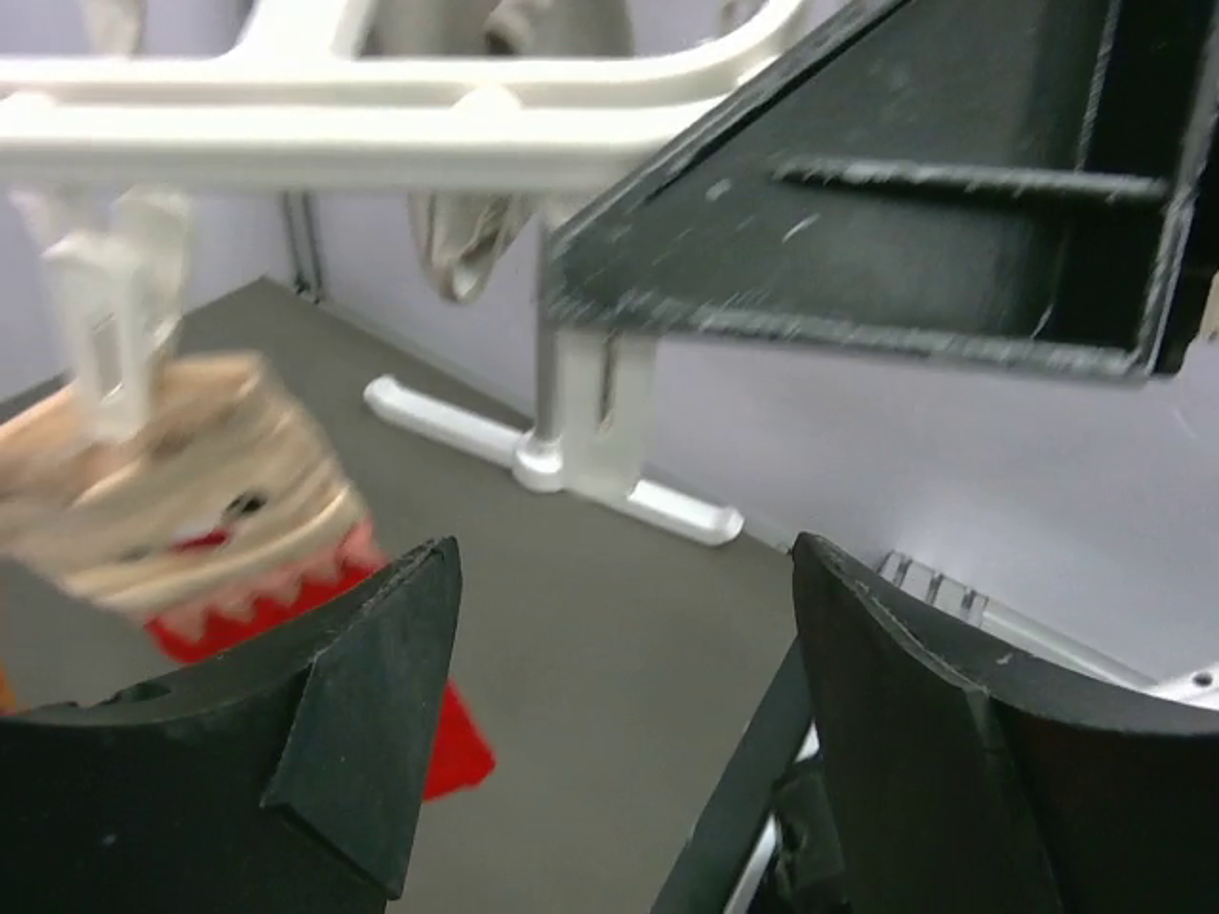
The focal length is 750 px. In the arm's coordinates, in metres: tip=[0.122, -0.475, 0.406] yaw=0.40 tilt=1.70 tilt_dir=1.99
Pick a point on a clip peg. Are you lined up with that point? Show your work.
Clip peg: pixel (115, 315)
Going straight down, the gripper lands at: (623, 553)
Gap right in the image ≈ -0.100 m
Gap up in the image ≈ 0.021 m
Image right, in the arm's axes = (cos(yaw), sin(yaw)) = (cos(0.40), sin(0.40)) = (0.921, 0.389)
Image up, in the arm's axes = (-sin(yaw), cos(yaw)) = (-0.389, 0.921)
Move = gap right · image right + gap up · image up = -0.100 · (0.921, 0.389) + 0.021 · (-0.389, 0.921) = (-0.100, -0.020) m
New position = tip + move = (0.122, -0.475) + (-0.100, -0.020) = (0.022, -0.495) m
Length of the move = √((-0.100)² + (-0.020)²) = 0.102 m
Lined up (within 0.02 m)? 0.102 ≥ 0.02, so no
